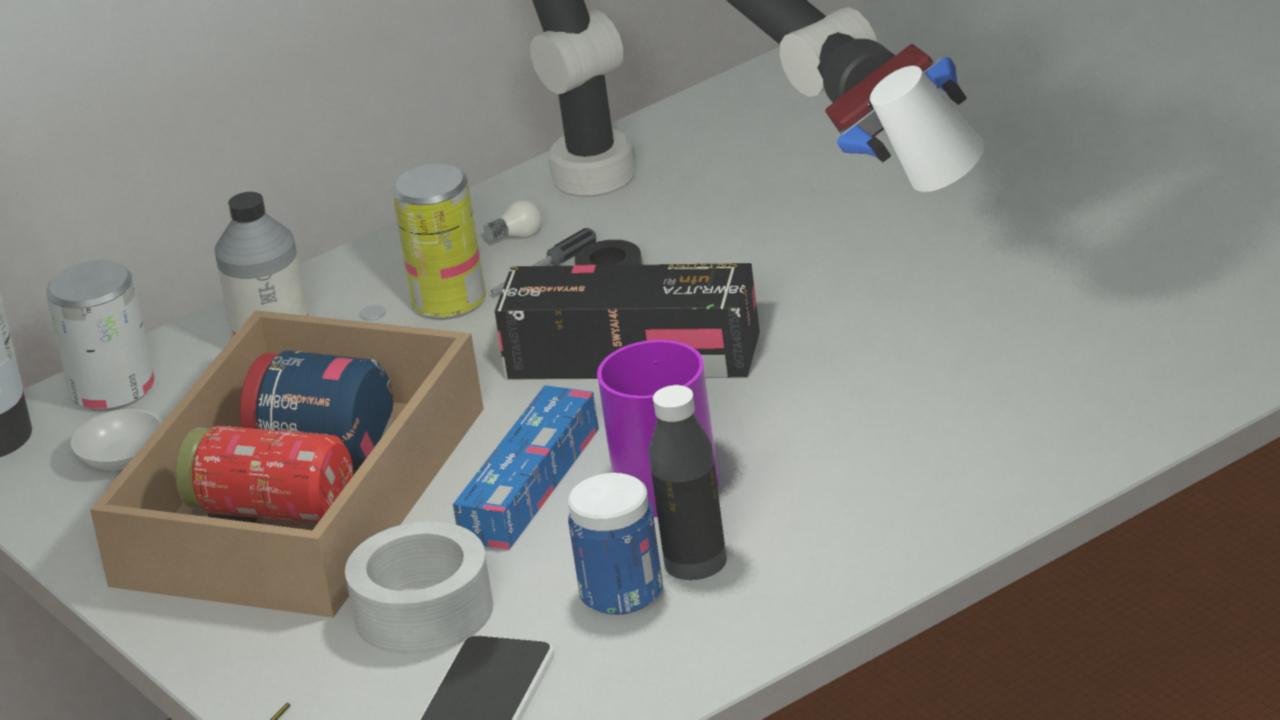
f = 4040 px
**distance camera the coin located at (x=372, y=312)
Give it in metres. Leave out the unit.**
3.52

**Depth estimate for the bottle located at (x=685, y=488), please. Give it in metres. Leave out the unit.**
3.08

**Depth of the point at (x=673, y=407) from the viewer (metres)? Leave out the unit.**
3.05

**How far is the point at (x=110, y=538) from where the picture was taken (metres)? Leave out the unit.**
3.18

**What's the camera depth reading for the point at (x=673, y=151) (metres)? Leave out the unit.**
3.70

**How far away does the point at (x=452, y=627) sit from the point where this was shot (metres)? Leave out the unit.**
3.08

